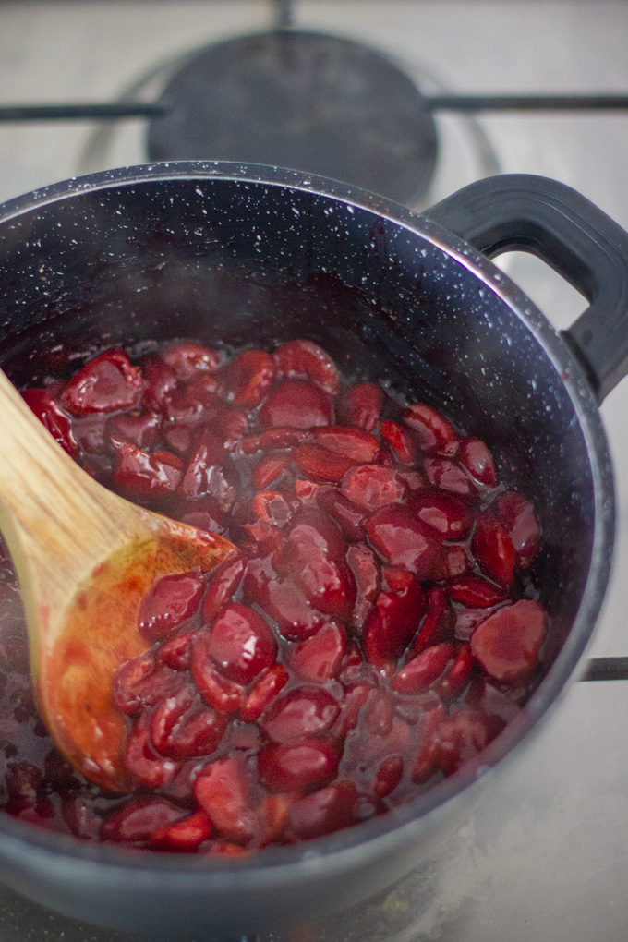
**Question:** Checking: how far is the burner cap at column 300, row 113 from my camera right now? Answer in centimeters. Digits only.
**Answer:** 36.3

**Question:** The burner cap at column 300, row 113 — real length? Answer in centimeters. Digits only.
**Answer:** 9.5

